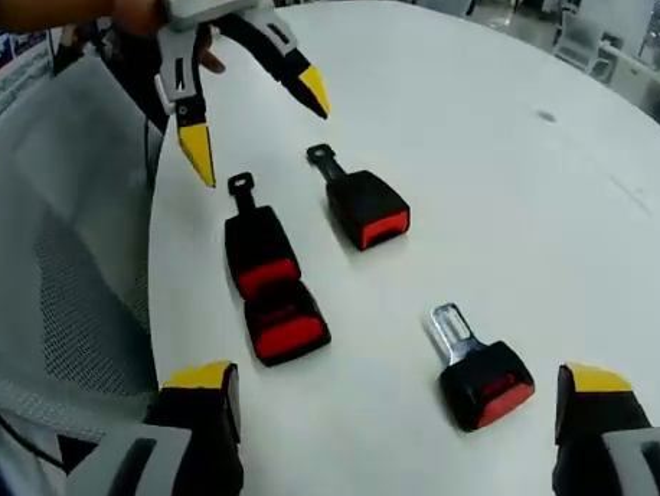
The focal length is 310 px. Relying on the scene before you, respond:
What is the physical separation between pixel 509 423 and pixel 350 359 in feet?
0.40

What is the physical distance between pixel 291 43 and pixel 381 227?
0.571 feet

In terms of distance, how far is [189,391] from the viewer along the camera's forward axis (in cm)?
8.8

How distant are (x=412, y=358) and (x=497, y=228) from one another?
16.4cm

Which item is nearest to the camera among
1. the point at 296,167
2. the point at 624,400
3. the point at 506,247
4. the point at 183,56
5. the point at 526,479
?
the point at 624,400

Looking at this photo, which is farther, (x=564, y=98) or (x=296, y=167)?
(x=564, y=98)

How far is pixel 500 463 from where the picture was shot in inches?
5.43

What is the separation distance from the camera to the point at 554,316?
0.664ft

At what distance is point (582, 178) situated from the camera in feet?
1.06

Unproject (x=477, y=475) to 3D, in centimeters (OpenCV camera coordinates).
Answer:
(8.5, 14.6, 13.6)

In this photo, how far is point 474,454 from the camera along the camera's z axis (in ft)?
0.48

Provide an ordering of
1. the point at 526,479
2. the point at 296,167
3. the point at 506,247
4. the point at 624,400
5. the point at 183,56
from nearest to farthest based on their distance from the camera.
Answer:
the point at 624,400 → the point at 526,479 → the point at 183,56 → the point at 506,247 → the point at 296,167

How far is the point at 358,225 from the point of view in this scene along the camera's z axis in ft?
0.80

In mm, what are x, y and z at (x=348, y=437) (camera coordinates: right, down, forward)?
(6, 118, 165)

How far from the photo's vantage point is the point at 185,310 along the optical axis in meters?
0.23

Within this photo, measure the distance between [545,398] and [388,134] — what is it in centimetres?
34.5

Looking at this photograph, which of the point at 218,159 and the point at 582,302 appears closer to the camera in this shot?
the point at 582,302

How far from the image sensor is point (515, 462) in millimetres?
136

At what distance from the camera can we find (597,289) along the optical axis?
21.2 centimetres

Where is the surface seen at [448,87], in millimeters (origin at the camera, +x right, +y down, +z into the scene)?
(200, -287, 458)

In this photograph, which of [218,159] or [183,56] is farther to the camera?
[218,159]

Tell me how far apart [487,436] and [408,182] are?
25.8 centimetres

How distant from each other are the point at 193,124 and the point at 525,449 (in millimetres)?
336
